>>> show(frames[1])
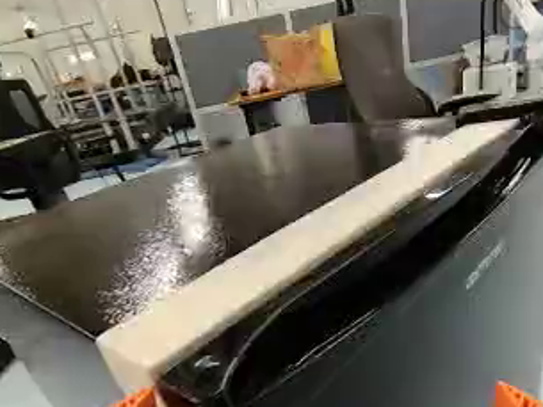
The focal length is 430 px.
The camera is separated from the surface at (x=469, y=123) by 45.5 cm.
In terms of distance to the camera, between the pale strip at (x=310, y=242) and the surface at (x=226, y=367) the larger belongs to the pale strip at (x=310, y=242).
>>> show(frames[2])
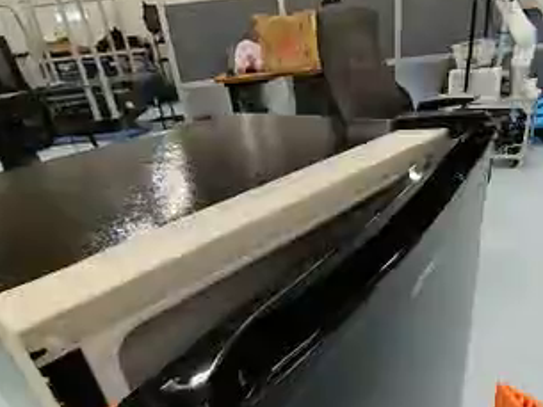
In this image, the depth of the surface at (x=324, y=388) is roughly 19.4 cm.
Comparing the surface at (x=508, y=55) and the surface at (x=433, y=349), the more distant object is the surface at (x=508, y=55).
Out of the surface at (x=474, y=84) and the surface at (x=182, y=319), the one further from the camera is the surface at (x=474, y=84).
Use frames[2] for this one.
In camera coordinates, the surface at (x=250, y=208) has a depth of 30.3 cm.
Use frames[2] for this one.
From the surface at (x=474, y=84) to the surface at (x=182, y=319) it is 317.5 cm.
